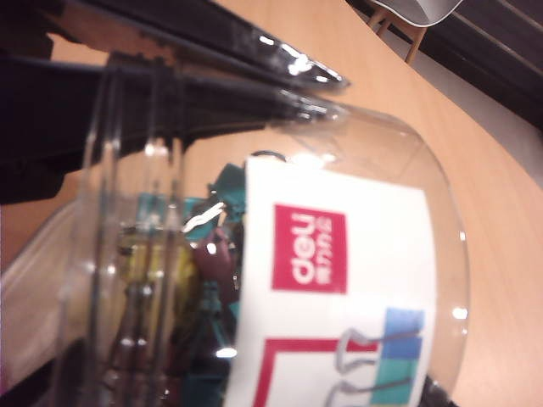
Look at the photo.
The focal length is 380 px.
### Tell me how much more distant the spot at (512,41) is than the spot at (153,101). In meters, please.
2.715 m

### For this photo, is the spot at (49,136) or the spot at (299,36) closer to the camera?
the spot at (49,136)

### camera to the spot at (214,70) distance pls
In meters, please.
0.077 m

